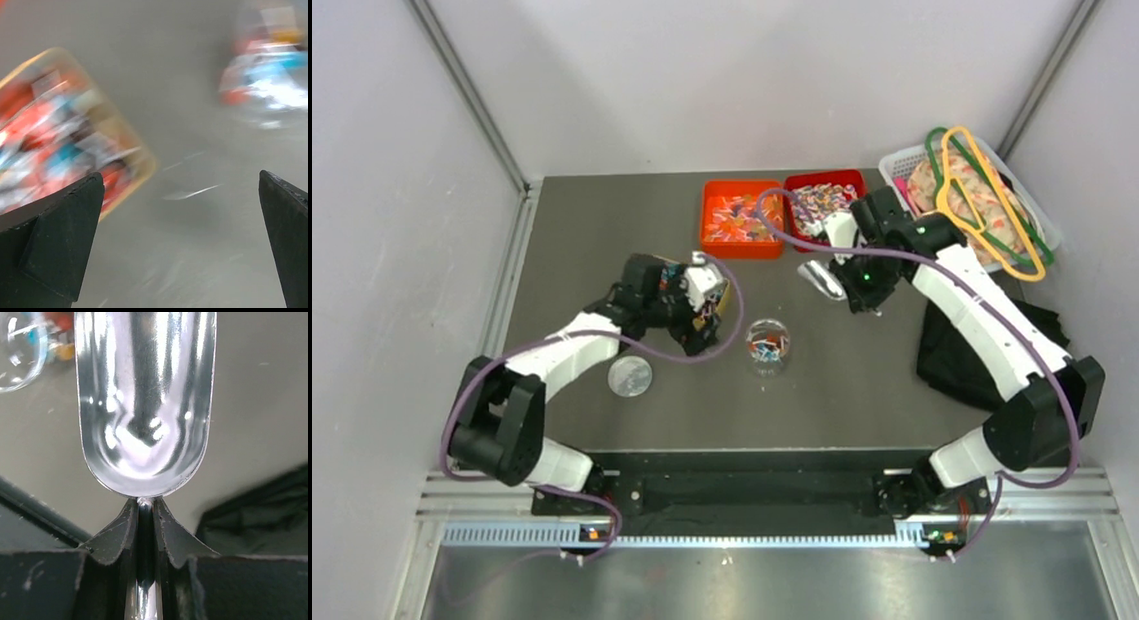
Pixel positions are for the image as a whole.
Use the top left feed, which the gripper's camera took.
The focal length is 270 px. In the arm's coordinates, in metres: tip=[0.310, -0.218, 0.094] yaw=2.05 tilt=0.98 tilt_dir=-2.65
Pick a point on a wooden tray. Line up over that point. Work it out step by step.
Wooden tray: at (135, 146)
Where the gripper would land: (182, 176)
Gap right in the picture ≈ -0.041 m
Gap up in the picture ≈ 0.026 m
Picture right, in the arm's axes = (cos(yaw), sin(yaw)) = (cos(2.05), sin(2.05)) = (-0.461, 0.887)
Picture up, in the arm's axes = (-sin(yaw), cos(yaw)) = (-0.887, -0.461)
Move = gap right × picture right + gap up × picture up = -0.041 × (-0.461, 0.887) + 0.026 × (-0.887, -0.461) = (-0.004, -0.048) m
Goal = tip + move = (0.310, -0.218) + (-0.004, -0.048) = (0.306, -0.266) m
Distance to move = √((-0.004)² + (-0.048)²) = 0.048 m
Already lined up (within 0.02 m)? 0.048 ≥ 0.02, so no
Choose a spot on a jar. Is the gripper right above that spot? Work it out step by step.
Jar: at (304, 55)
Where the gripper would land: (182, 176)
Gap right in the picture ≈ 0.109 m
Gap up in the picture ≈ 0.107 m
Picture right, in the arm's axes = (cos(yaw), sin(yaw)) = (cos(2.05), sin(2.05)) = (-0.461, 0.887)
Picture up, in the arm's axes = (-sin(yaw), cos(yaw)) = (-0.887, -0.461)
Move = gap right × picture right + gap up × picture up = 0.109 × (-0.461, 0.887) + 0.107 × (-0.887, -0.461) = (-0.145, 0.047) m
Goal = tip + move = (0.310, -0.218) + (-0.145, 0.047) = (0.165, -0.171) m
Distance to move = √((-0.145)² + 0.047²) = 0.152 m
Lined up (within 0.02 m)? 0.152 ≥ 0.02, so no
